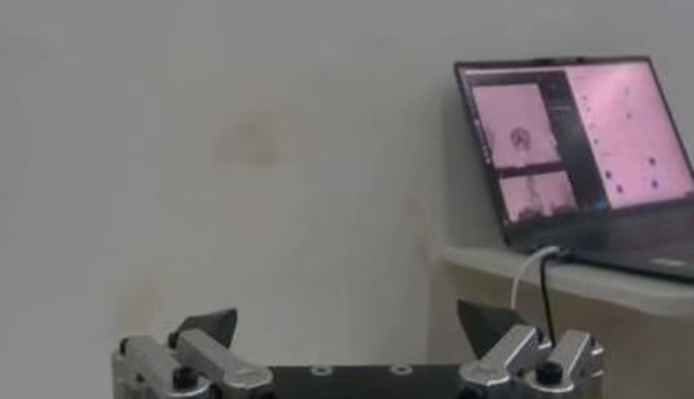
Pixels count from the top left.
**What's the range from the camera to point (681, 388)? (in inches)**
Close to 38.1 inches.

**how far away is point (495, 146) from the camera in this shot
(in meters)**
Approximately 0.735 meters.

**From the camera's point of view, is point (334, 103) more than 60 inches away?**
no

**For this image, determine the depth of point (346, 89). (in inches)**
Its depth is about 28.0 inches.

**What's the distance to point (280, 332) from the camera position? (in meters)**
The camera is 0.684 meters from point (280, 332).

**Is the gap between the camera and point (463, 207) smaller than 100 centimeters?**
yes

